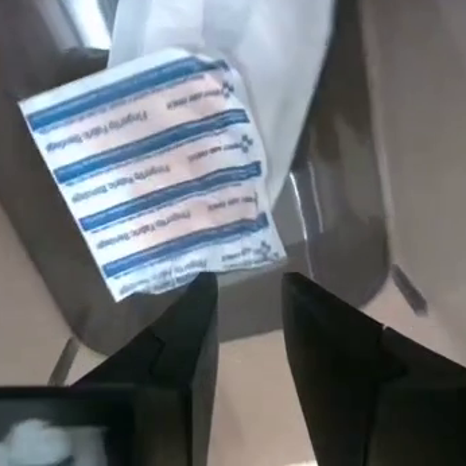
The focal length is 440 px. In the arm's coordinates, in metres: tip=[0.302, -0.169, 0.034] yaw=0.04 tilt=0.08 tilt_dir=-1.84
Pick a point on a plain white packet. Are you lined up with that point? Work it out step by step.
Plain white packet: at (260, 22)
Spot straight below the gripper: (253, 243)
Offset right in the picture ≈ -0.001 m
Offset up in the picture ≈ 0.062 m
Picture right, in the arm's axes = (cos(yaw), sin(yaw)) = (cos(0.04), sin(0.04)) = (0.999, 0.040)
Picture up, in the arm's axes = (-sin(yaw), cos(yaw)) = (-0.040, 0.999)
Move = offset right × picture right + offset up × picture up = -0.001 × (0.999, 0.040) + 0.062 × (-0.040, 0.999) = (-0.003, 0.062) m
Target = tip + move = (0.302, -0.169) + (-0.003, 0.062) = (0.299, -0.107) m
Distance to move = √((-0.003)² + 0.062²) = 0.062 m
Lined up (within 0.02 m)? 0.062 ≥ 0.02, so no
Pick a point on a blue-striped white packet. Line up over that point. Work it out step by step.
Blue-striped white packet: at (146, 135)
Spot straight below the gripper: (253, 243)
Offset right in the picture ≈ -0.032 m
Offset up in the picture ≈ 0.033 m
Picture right, in the arm's axes = (cos(yaw), sin(yaw)) = (cos(0.04), sin(0.04)) = (0.999, 0.040)
Picture up, in the arm's axes = (-sin(yaw), cos(yaw)) = (-0.040, 0.999)
Move = offset right × picture right + offset up × picture up = -0.032 × (0.999, 0.040) + 0.033 × (-0.040, 0.999) = (-0.033, 0.032) m
Target = tip + move = (0.302, -0.169) + (-0.033, 0.032) = (0.269, -0.137) m
Distance to move = √((-0.033)² + 0.032²) = 0.046 m
Lined up before the move (within 0.02 m)? 0.046 ≥ 0.02, so no
